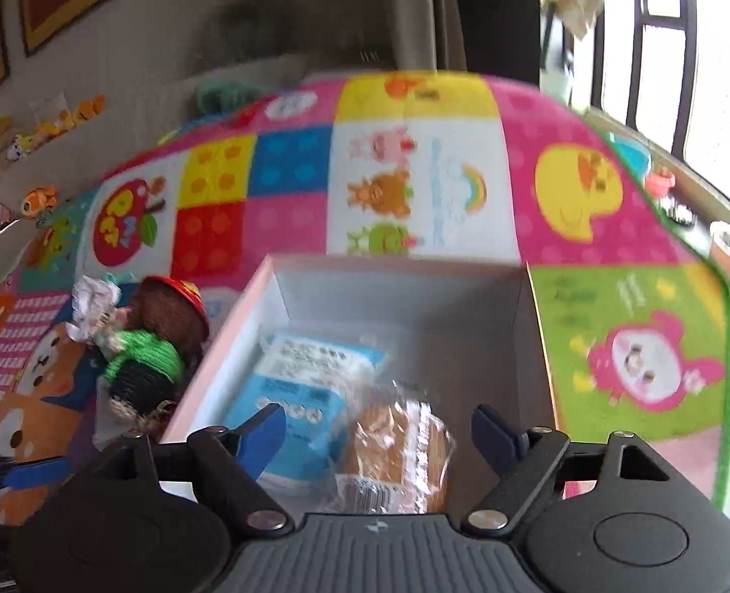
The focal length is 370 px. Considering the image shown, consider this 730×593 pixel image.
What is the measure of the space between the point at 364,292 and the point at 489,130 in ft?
0.854

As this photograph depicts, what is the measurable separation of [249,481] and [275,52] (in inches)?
48.41

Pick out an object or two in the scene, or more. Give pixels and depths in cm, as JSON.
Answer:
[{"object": "wrapped bread roll", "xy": [397, 449], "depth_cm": 17.3}, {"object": "blue-white packet", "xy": [297, 399], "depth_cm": 20.9}]

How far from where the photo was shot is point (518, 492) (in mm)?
61

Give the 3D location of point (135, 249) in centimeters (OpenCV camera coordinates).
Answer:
(-30.3, -6.7, 42.8)

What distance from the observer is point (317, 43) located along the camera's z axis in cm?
101.4

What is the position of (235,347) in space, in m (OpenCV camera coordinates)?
(-0.085, 0.033, 0.236)

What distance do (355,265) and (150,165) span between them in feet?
1.304

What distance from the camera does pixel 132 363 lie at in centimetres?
22.8

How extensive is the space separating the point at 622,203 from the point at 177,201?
542 millimetres

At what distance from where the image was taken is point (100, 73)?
1.046 metres

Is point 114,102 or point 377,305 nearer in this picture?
point 377,305

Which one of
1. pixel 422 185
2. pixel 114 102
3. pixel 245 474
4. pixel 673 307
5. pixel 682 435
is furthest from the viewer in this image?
pixel 114 102

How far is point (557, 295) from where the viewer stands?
315 millimetres

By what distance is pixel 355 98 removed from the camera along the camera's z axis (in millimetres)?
442

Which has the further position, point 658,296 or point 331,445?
point 658,296

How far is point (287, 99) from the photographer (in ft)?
1.560

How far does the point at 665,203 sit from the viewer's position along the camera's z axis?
1.517m
